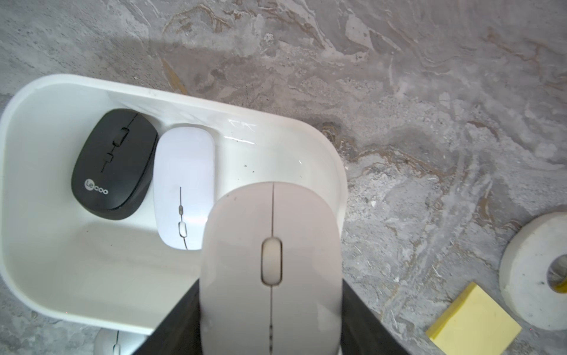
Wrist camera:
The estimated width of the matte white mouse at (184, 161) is 6 centimetres.
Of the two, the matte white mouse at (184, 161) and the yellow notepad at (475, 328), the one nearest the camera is the matte white mouse.
